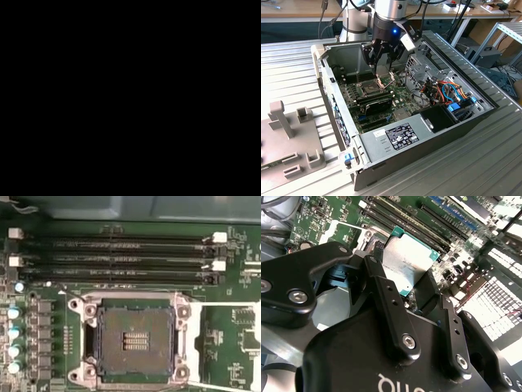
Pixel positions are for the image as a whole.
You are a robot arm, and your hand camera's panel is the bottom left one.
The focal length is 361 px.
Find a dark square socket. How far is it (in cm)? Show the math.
Location: (132, 342)
Endpoints: (98, 341), (173, 341)
Size in pixels = 173 - 98 = 75 px
Physical size ≈ 5.8 cm
Depth = focal length · physical size / size in pixels = 361 · 5.8 / 75 = 27.9 cm
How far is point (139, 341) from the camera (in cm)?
27.9
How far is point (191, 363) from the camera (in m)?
0.272
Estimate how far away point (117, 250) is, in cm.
27.1
